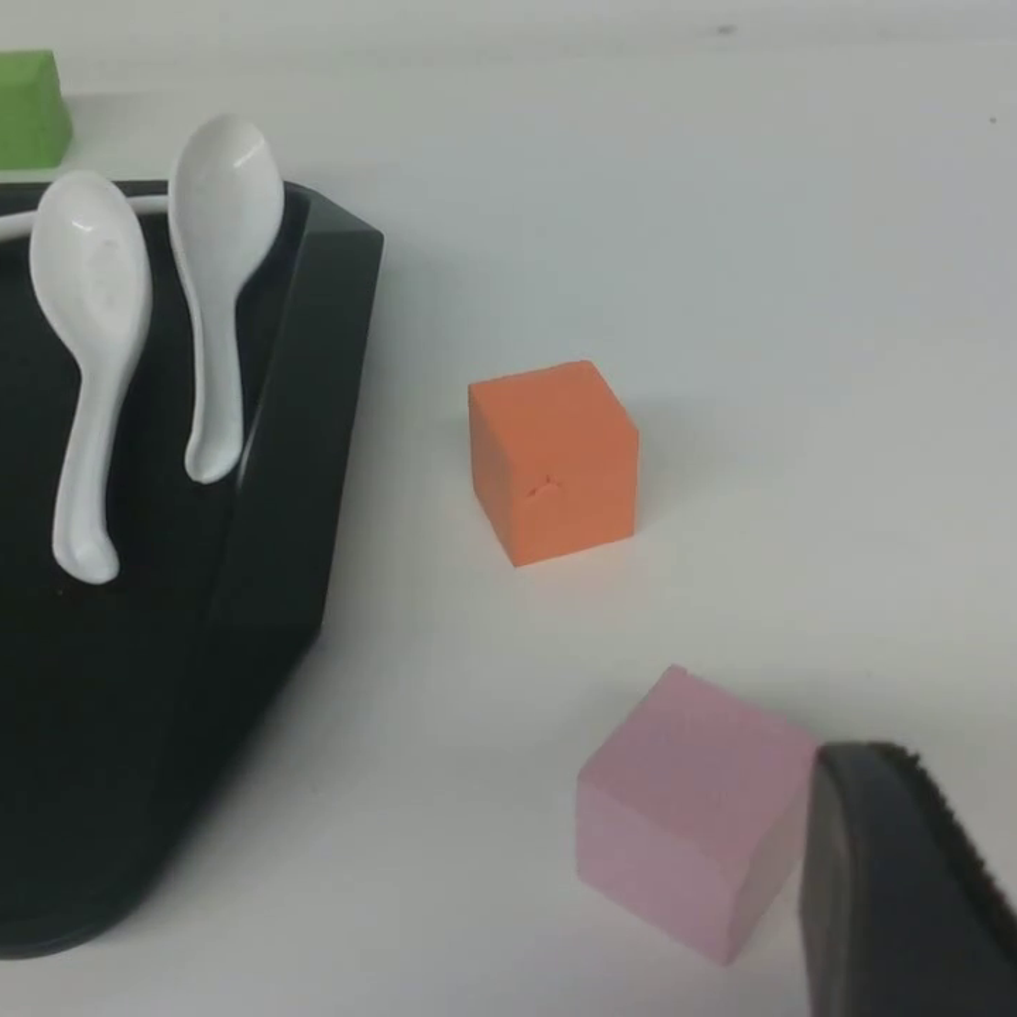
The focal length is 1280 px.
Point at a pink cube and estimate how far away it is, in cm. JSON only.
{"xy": [687, 807], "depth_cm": 22.2}
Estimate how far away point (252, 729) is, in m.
0.270
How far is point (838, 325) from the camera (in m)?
0.390
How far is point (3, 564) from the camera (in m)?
0.323
